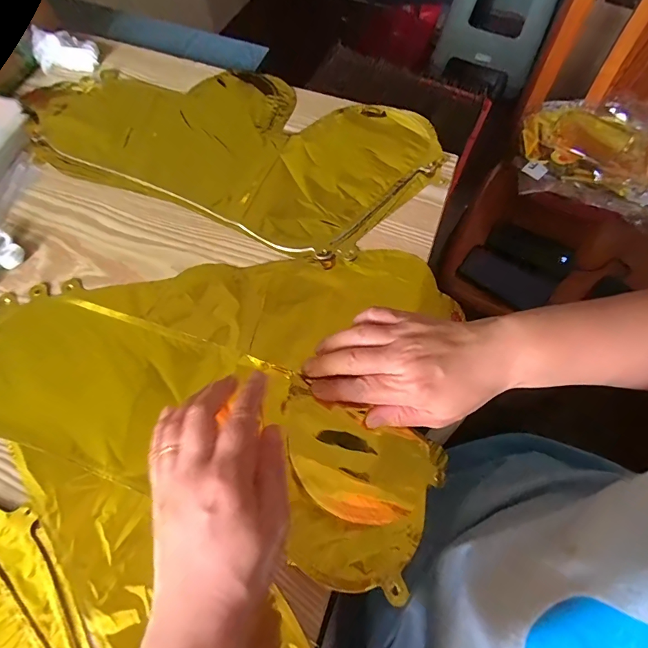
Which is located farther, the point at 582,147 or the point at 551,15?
the point at 551,15

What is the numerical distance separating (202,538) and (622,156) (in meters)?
0.93

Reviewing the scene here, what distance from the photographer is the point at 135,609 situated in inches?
10.51

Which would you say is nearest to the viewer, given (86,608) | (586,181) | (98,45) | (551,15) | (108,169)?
(86,608)

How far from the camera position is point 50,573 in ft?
0.91

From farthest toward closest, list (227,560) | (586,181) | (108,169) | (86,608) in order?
(586,181)
(108,169)
(86,608)
(227,560)

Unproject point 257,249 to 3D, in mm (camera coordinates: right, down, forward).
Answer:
(-64, -72, 381)

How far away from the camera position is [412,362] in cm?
28.5

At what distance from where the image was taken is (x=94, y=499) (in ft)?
0.96

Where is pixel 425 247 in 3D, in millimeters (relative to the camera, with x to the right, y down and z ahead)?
(98, -74, 382)

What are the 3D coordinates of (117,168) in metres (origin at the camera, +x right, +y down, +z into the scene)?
(-0.217, -0.163, 0.417)

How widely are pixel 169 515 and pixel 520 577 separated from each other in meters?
0.20

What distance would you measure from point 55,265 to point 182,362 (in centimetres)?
16.6

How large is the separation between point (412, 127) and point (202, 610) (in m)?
0.46

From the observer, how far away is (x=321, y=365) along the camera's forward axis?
310mm

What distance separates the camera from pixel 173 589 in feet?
0.69

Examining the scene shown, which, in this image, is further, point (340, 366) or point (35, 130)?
point (35, 130)

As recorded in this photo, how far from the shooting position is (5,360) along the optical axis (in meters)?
0.34

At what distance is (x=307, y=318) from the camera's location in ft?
1.16

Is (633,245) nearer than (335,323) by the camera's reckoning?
No

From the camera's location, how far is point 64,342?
1.127ft

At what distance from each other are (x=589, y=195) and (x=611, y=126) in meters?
0.17

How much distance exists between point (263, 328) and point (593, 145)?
0.77m
